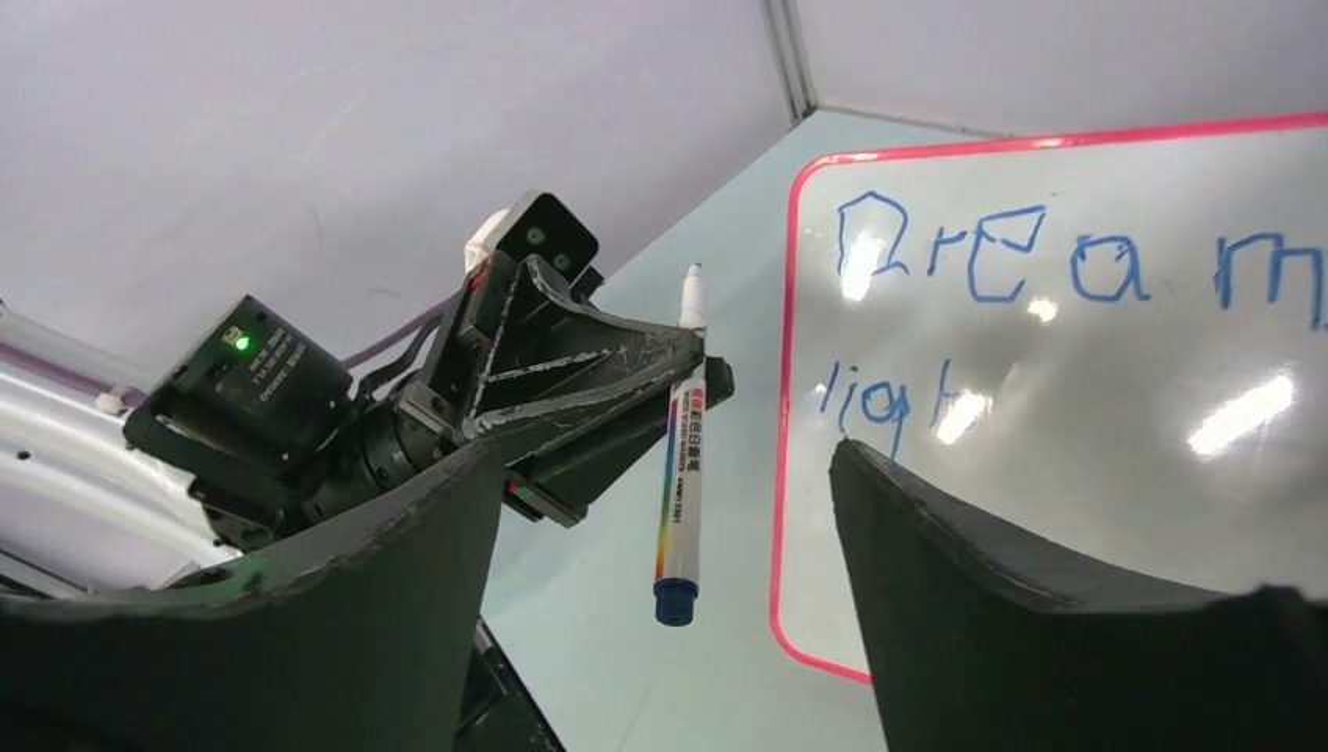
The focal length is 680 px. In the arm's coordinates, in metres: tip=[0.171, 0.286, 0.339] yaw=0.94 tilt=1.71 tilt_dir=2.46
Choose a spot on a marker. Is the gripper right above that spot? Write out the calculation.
Marker: pixel (680, 509)
Where the gripper would land: (698, 506)
Offset right in the image: about -0.004 m
Offset up in the image: about -0.001 m
Image right, in the arm's axes = (cos(yaw), sin(yaw)) = (cos(0.94), sin(0.94)) = (0.590, 0.808)
Image up, in the arm's axes = (-sin(yaw), cos(yaw)) = (-0.808, 0.590)
Move = offset right * image right + offset up * image up = -0.004 * (0.590, 0.808) + (-0.001) * (-0.808, 0.590) = (-0.002, -0.004) m
Target = tip + move = (0.171, 0.286) + (-0.002, -0.004) = (0.169, 0.282) m
Distance to move = sqrt((-0.002)^2 + (-0.004)^2) = 0.004 m
Lined up (within 0.02 m)? 0.004 < 0.02, so yes
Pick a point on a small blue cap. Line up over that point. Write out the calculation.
Small blue cap: pixel (675, 591)
Where the gripper would land: (698, 506)
Offset right in the image: about -0.006 m
Offset up in the image: about -0.021 m
Image right, in the arm's axes = (cos(yaw), sin(yaw)) = (cos(0.94), sin(0.94)) = (0.590, 0.808)
Image up, in the arm's axes = (-sin(yaw), cos(yaw)) = (-0.808, 0.590)
Move = offset right * image right + offset up * image up = -0.006 * (0.590, 0.808) + (-0.021) * (-0.808, 0.590) = (0.013, -0.017) m
Target = tip + move = (0.171, 0.286) + (0.013, -0.017) = (0.184, 0.269) m
Distance to move = sqrt(0.013^2 + (-0.017)^2) = 0.021 m
Lined up to begin with (within 0.02 m)? 0.021 >= 0.02, so no
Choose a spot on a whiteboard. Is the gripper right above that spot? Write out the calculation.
Whiteboard: pixel (1053, 290)
Where the gripper would land: (698, 506)
Offset right in the image: about 0.143 m
Offset up in the image: about 0.166 m
Image right, in the arm's axes = (cos(yaw), sin(yaw)) = (cos(0.94), sin(0.94)) = (0.590, 0.808)
Image up, in the arm's axes = (-sin(yaw), cos(yaw)) = (-0.808, 0.590)
Move = offset right * image right + offset up * image up = 0.143 * (0.590, 0.808) + 0.166 * (-0.808, 0.590) = (-0.050, 0.213) m
Target = tip + move = (0.171, 0.286) + (-0.050, 0.213) = (0.121, 0.499) m
Distance to move = sqrt((-0.050)^2 + 0.213^2) = 0.219 m
Lined up (within 0.02 m)? 0.219 >= 0.02, so no
